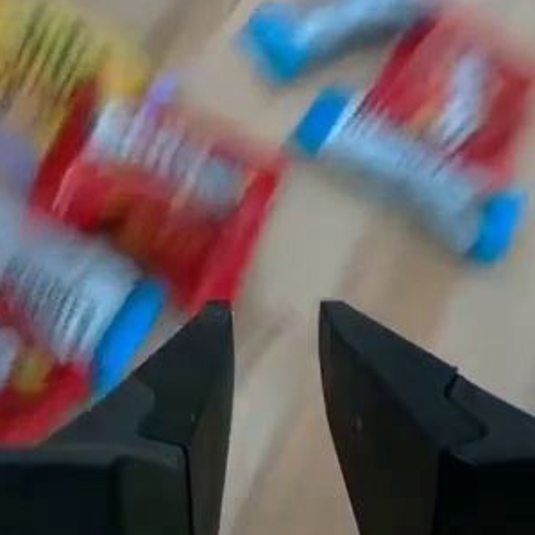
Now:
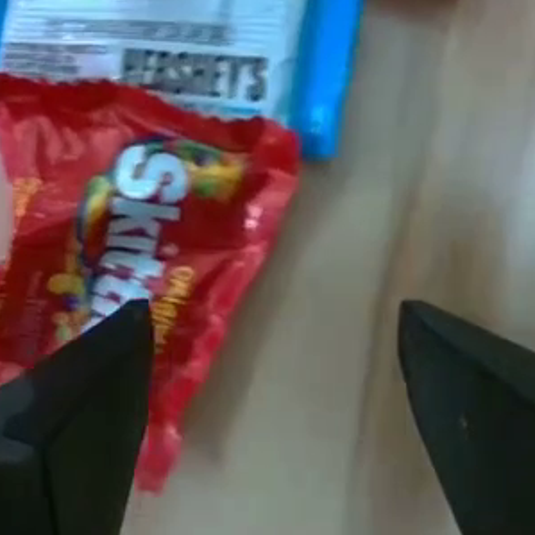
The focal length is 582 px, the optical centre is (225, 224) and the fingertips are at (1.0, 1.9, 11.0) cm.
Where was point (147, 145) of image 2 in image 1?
out of view
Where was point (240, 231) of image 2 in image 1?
[32, 414]
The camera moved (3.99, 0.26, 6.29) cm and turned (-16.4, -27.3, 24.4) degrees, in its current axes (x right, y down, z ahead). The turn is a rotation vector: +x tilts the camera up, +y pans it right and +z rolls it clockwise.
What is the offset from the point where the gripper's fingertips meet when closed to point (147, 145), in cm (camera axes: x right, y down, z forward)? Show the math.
Same point in image 1: out of view, so can't triangulate
Depth: about 11.5 cm
Right of the camera = (x - centre x) * depth / focal length = (147 - 225) * 11.5 / 582 = -1.5 cm
Down from the camera = (y - centre y) * depth / focal length = (145 - 224) * 11.5 / 582 = -1.6 cm
From the fingertips = (right, down, depth) - fingertips = (-1.5, -1.6, 11.5) - (1.0, 1.9, 11.0) = (-2.5, -3.5, 0.5) cm
If I closed now, would that point be between the fingertips? no
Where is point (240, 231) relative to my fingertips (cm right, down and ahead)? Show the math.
Same point in image 1: (32, 414)
Lens distortion: small
Corrected for the turn = (32, 414) rotated by (16.4, 27.3, -24.4) degrees = (368, 242)
Parallax in x = 368 - 240 = 128 px
Pixels from centre = 368 - 225 = 143 px
Depth = (focal length * move right - pixels from centre * move ahead) / parallax = (582 * 3.99 - 143 * 6.29) / 128 = (2322.18 - 899.47) / 128 = 1422.71 / 128 = 11.1 cm
Right of the camera = (x - centre x) * depth / focal length = (240 - 225) * 11.1 / 582 = 0.3 cm
Down from the camera = (y - centre y) * depth / focal length = (231 - 224) * 11.1 / 582 = 0.1 cm
From the fingertips = (right, down, depth) - fingertips = (0.3, 0.1, 11.1) - (1.0, 1.9, 11.0) = (-0.7, -1.8, 0.1) cm
If I closed now, would that point be between the fingertips? maybe
